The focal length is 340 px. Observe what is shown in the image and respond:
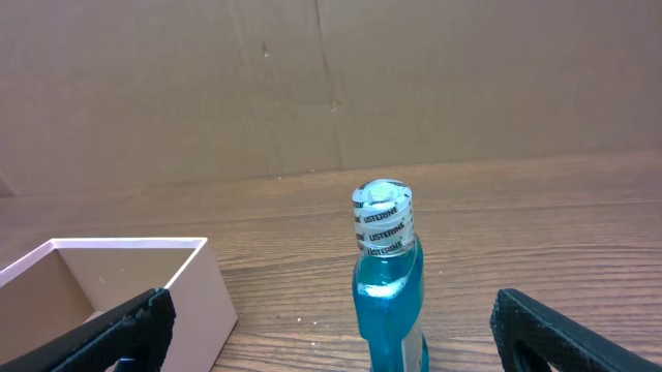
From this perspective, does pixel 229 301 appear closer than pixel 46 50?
Yes

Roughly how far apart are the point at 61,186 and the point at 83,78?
11.47 inches

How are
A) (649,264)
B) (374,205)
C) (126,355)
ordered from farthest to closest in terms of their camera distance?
(649,264) > (374,205) > (126,355)

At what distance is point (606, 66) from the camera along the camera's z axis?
1.604 feet

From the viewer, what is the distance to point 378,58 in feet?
1.755

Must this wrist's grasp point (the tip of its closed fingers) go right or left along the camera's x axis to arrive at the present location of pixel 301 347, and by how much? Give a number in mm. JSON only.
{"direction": "left", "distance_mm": 24}

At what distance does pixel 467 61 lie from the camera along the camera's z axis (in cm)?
51.6

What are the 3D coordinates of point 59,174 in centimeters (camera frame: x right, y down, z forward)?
(-60.8, -2.4, 75.2)

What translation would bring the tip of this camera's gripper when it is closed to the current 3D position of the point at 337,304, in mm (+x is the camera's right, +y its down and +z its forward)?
(10, 87, 246)

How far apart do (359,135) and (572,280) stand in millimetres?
378

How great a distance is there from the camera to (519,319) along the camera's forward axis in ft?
0.265

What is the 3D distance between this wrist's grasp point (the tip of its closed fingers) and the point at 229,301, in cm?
26.2

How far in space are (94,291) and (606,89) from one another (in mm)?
742

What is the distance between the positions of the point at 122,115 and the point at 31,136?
24.4cm

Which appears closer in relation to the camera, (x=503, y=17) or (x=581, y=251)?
(x=581, y=251)

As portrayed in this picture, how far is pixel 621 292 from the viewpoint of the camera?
0.297 metres

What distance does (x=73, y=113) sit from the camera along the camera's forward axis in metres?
0.670

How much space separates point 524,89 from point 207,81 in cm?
52.9

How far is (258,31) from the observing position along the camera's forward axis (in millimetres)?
544

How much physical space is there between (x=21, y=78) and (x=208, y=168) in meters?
0.400

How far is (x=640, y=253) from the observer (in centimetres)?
33.6

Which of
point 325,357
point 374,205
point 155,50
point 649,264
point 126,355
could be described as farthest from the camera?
point 155,50

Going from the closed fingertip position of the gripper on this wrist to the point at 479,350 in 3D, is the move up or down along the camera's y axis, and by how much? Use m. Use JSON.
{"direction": "down", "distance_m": 0.100}

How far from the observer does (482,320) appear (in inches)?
11.62

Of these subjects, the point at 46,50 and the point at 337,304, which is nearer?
the point at 337,304

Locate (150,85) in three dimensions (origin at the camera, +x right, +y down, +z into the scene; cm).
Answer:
(-32.8, -18.4, 61.6)

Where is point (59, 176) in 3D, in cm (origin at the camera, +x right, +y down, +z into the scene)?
(-61.0, -2.0, 75.4)
